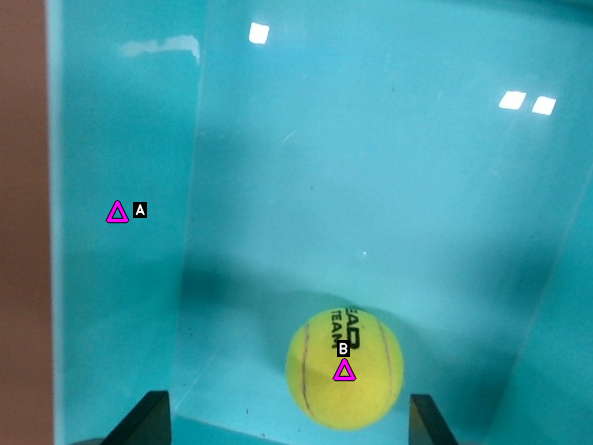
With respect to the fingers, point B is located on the right.
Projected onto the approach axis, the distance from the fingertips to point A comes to 0.027 metres.
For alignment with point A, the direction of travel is left.
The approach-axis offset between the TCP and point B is 0.035 metres.
